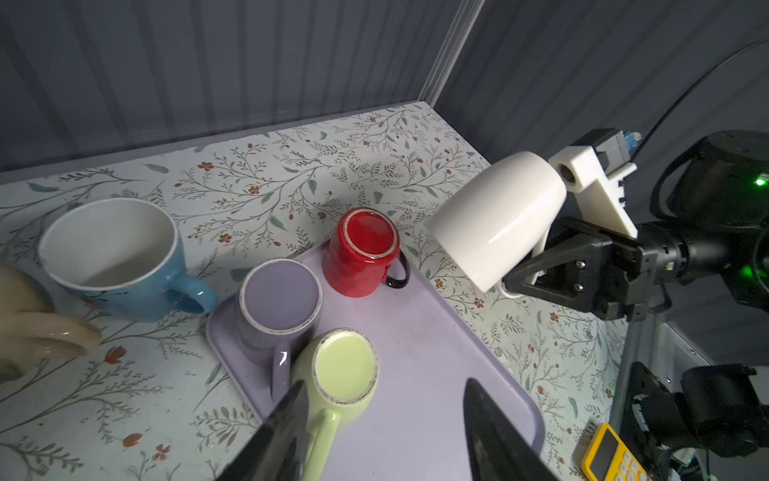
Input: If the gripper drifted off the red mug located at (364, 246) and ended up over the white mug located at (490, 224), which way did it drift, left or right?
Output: right
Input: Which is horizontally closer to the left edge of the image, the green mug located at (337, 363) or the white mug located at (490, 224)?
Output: the green mug
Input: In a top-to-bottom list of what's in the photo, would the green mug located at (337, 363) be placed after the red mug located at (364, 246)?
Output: yes
